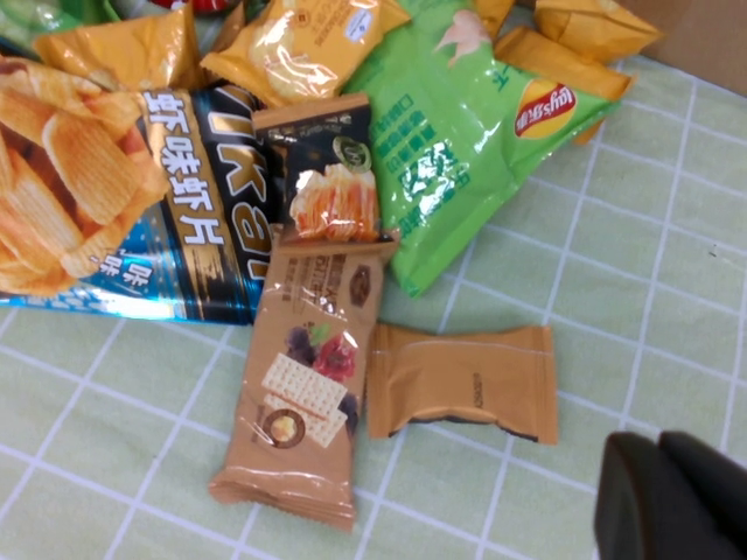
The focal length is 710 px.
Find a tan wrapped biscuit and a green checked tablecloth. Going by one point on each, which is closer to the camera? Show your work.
Tan wrapped biscuit: pixel (461, 383), depth ≈ 30.6 cm
Green checked tablecloth: pixel (654, 350), depth ≈ 34.8 cm
Compare the depths: 30.6 < 34.8
Answer: tan wrapped biscuit
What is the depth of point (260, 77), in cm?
34.6
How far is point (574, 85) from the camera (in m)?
0.399
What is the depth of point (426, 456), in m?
0.312
